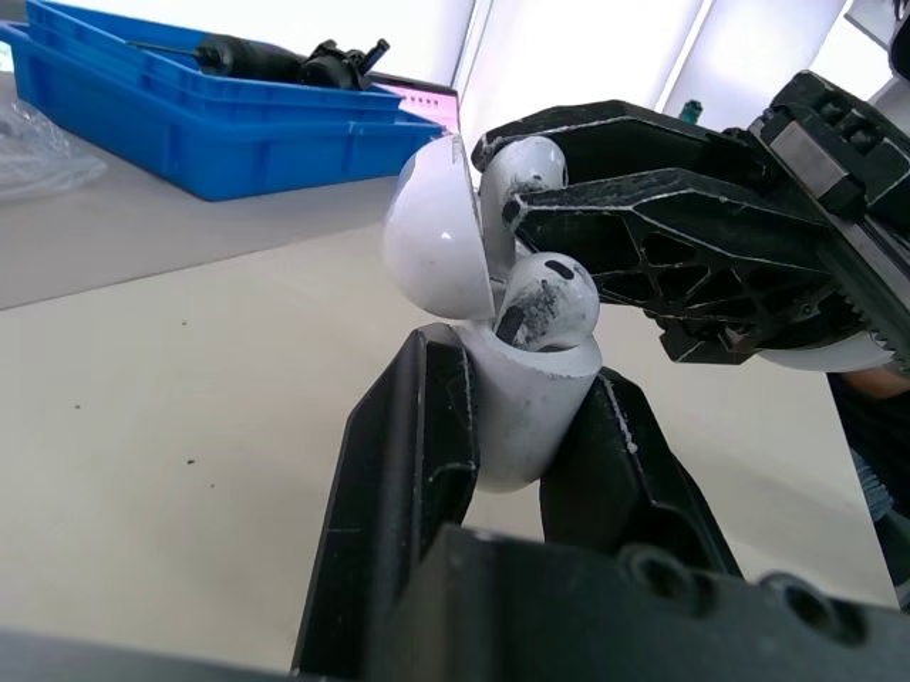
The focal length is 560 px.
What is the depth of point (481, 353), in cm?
7.1
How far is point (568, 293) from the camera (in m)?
0.074
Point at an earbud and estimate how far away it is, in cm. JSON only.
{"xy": [550, 304], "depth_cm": 7.3}
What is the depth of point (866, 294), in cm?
9.0
